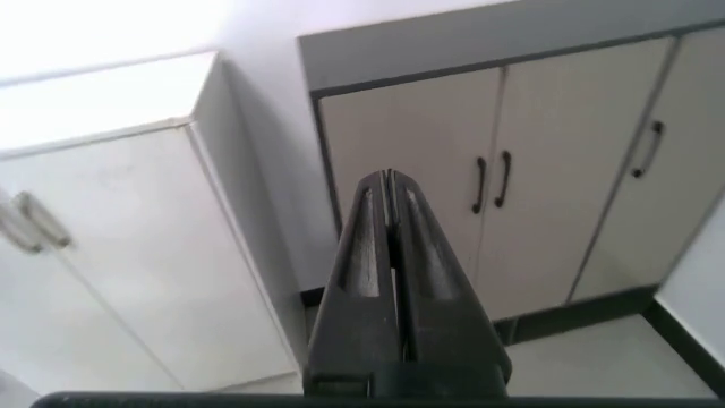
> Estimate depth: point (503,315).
It's 1.184 m away.
